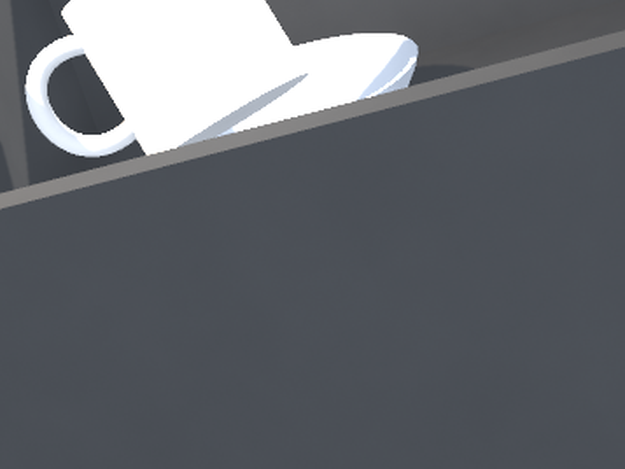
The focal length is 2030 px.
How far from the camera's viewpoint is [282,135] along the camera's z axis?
0.531 m

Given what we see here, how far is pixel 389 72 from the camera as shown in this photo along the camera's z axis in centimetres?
105.7

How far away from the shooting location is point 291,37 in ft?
3.741

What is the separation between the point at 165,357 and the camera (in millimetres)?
562

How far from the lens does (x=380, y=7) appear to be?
1127 mm

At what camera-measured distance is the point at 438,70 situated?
109.5 centimetres
